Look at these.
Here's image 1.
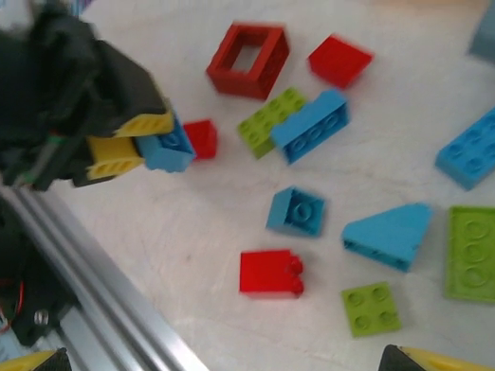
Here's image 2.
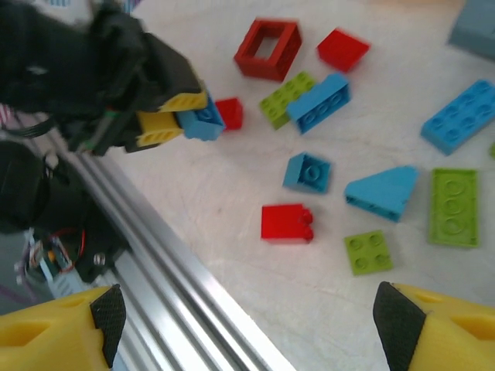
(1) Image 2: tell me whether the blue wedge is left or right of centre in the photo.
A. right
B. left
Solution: A
